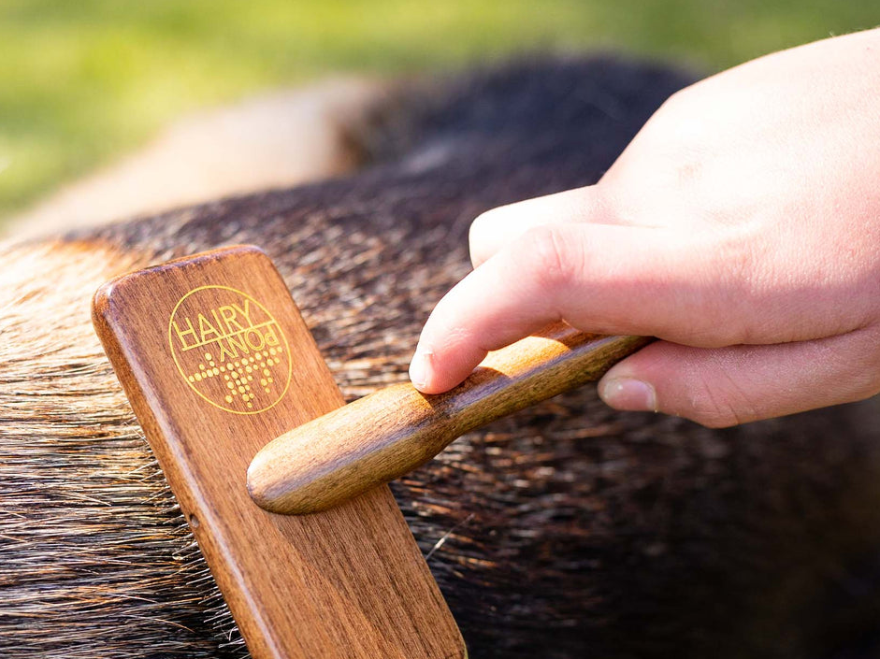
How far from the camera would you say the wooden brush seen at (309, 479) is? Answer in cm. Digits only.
33.2
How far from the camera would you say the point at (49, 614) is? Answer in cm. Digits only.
35.2
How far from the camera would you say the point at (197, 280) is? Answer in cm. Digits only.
35.1
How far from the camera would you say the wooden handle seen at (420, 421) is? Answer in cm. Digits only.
34.0
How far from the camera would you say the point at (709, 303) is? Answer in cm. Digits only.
33.9
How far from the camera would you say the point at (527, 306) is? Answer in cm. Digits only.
33.6
